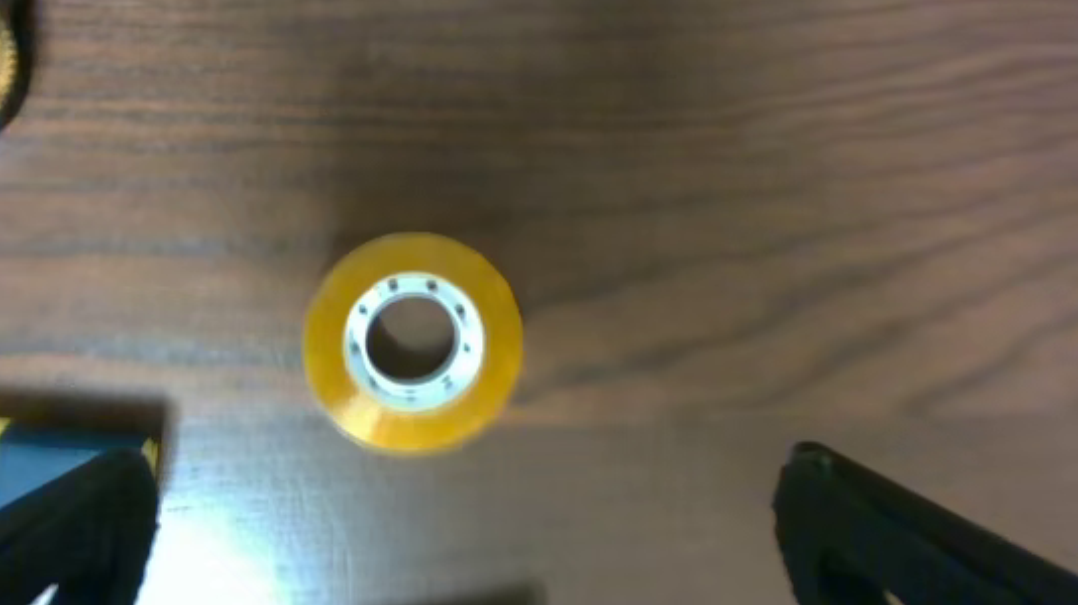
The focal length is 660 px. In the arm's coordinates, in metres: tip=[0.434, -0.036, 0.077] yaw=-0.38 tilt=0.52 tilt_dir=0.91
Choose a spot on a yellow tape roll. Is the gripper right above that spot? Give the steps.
Yellow tape roll: at (418, 414)
Going straight down, the gripper lands at: (412, 418)
Offset right in the picture: about 0.001 m
Offset up in the picture: about 0.000 m
Picture right, in the arm's axes = (cos(yaw), sin(yaw)) = (cos(-0.38), sin(-0.38)) = (0.929, -0.371)
Picture up, in the arm's axes = (-sin(yaw), cos(yaw)) = (0.371, 0.929)
Move = offset right * picture right + offset up * picture up = 0.001 * (0.929, -0.371) + 0.000 * (0.371, 0.929) = (0.001, 0.000) m
New position = tip + move = (0.434, -0.036) + (0.001, 0.000) = (0.435, -0.036) m
Distance to move = sqrt(0.001^2 + 0.000^2) = 0.001 m
Lined up (within 0.02 m)? 0.001 < 0.02, so yes
